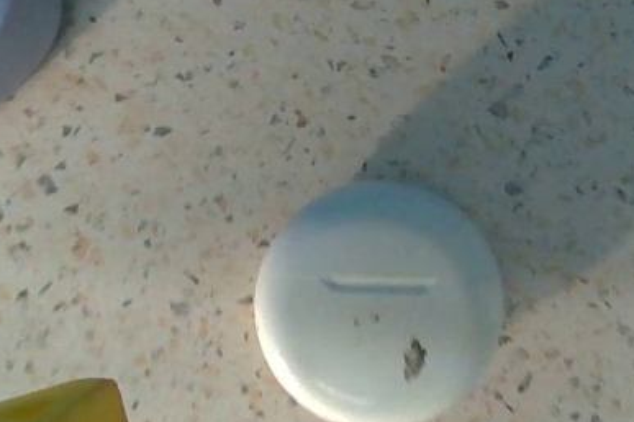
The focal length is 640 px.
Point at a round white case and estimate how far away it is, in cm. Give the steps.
Position in the image: (379, 301)
Edges: (290, 395), (468, 218)
Span in pixels = √((468 - 290)² + (395 - 218)²) = 251 px
Real span ≈ 4.9 cm
Distance from the camera = focal length · real span / span in pixels = 640 · 4.9 / 251 = 12.5 cm
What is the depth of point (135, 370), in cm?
14.2
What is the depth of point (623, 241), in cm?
14.0
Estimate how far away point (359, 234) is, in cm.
12.4
